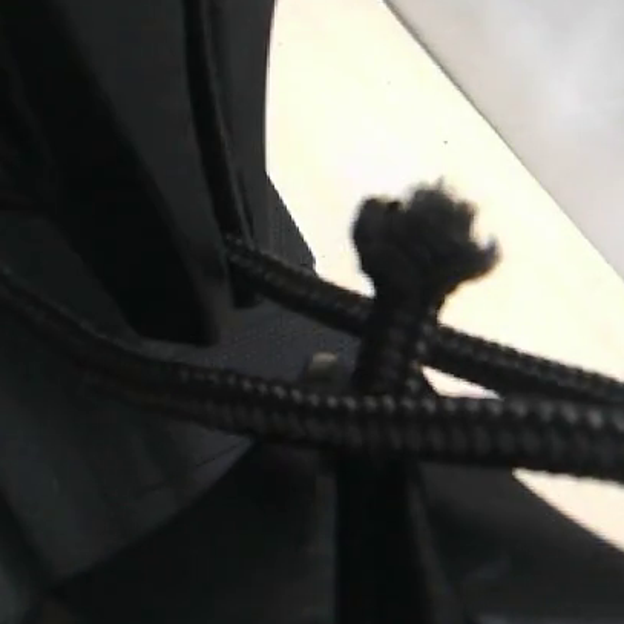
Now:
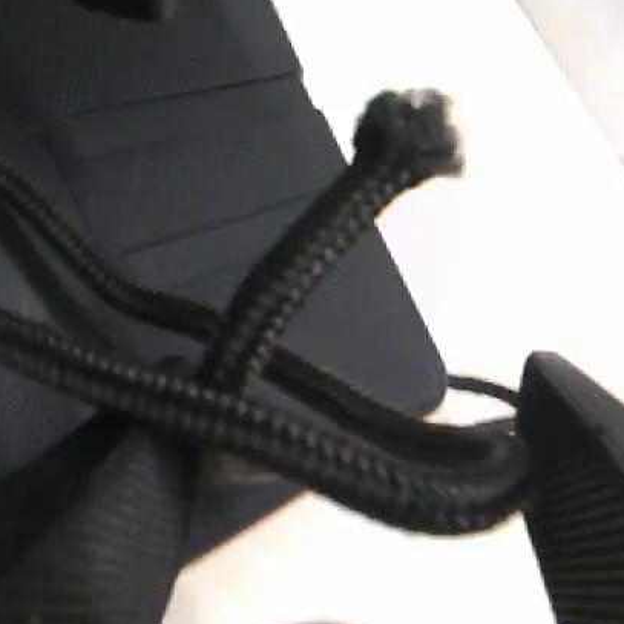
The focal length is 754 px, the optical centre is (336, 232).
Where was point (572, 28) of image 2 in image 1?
[572, 172]
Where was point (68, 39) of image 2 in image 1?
[68, 255]
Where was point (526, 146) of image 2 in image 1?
[544, 295]
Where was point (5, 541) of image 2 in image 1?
on the gripper
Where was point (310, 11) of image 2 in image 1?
[311, 184]
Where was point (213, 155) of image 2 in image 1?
[226, 359]
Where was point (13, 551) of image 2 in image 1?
on the gripper
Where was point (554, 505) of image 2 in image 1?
on the gripper
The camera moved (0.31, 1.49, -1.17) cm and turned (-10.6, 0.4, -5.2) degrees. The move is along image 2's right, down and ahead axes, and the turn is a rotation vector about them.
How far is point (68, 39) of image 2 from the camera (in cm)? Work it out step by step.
Same point in image 1: (68, 255)
Lens distortion: small
With the camera's turn undone = (68, 255) rotated by (10.6, -0.4, 5.2) degrees = (63, 89)
Shift in y = 89 - 39 = 50 px
Pixels from centre = 89 - 232 = -143 px
Depth = (focal length × move down - pixels from centre × move ahead) / shift = (754 × 1.49 - (-143) × (-1.17)) / 50 = (1123.46 - 167.31) / 50 = 956.15 / 50 = 19.1 cm
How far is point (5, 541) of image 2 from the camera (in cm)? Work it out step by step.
Same point in image 1: it moves with the camera, so can't triangulate
Depth by eye ≈ 7.2 cm
